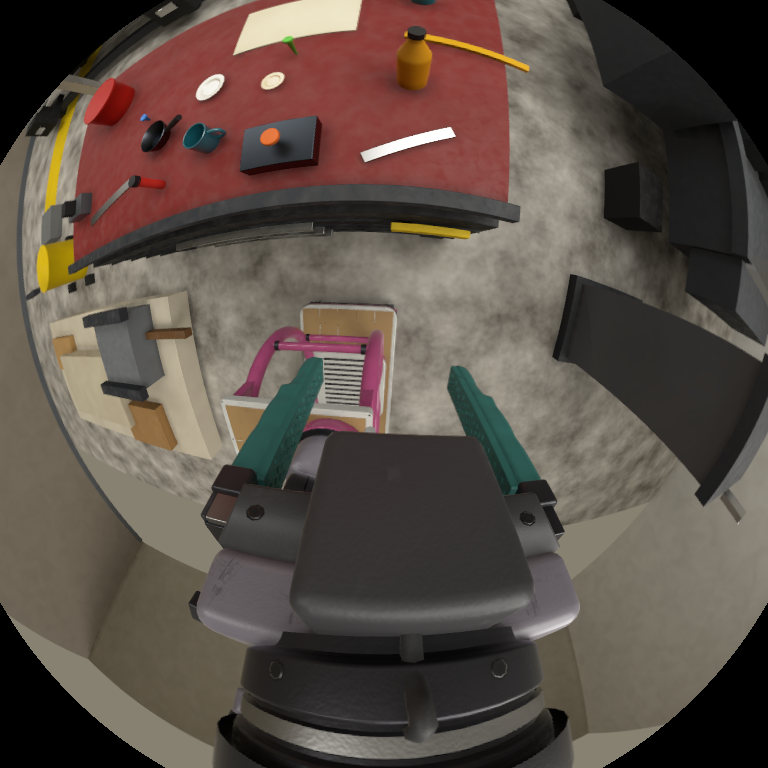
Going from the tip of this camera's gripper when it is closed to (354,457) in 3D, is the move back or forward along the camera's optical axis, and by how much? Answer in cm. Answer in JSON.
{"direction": "back", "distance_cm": 12.5}

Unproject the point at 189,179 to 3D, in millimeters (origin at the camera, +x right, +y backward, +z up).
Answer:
(-531, -432, 559)

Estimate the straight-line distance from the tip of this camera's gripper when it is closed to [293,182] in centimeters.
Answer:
58.6

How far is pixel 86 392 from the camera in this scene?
1389 millimetres

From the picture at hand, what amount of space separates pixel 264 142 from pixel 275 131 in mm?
33

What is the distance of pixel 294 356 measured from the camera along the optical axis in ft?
5.219

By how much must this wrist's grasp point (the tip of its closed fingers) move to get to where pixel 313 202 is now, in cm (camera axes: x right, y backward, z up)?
(-15.5, -30.3, 38.7)

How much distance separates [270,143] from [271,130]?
34 millimetres

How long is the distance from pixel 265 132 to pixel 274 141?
37mm

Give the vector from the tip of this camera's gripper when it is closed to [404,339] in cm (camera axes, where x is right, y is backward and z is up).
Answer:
(11.7, -135.0, 25.0)

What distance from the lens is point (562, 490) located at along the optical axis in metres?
2.142

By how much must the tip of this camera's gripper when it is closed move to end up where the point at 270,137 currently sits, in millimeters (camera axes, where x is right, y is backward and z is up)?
(-236, -176, 501)

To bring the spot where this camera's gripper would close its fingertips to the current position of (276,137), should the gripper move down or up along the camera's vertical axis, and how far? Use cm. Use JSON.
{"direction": "up", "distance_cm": 49.8}

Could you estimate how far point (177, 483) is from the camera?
93.79 inches

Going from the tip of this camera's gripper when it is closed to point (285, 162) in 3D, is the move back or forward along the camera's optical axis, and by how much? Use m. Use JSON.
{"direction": "forward", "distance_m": 0.237}

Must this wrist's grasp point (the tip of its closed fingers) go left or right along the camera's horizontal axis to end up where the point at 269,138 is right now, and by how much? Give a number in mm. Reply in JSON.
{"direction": "left", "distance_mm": 238}

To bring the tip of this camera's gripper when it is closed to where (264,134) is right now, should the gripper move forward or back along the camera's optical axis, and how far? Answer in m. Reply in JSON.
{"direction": "forward", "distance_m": 0.171}

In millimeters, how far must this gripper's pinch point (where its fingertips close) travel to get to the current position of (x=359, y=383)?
1195

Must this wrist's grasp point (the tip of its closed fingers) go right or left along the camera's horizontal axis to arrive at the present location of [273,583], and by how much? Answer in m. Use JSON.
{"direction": "left", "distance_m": 0.023}

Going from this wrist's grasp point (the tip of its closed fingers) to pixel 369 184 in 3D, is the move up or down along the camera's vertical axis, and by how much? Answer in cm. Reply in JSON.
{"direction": "up", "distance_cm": 41.2}
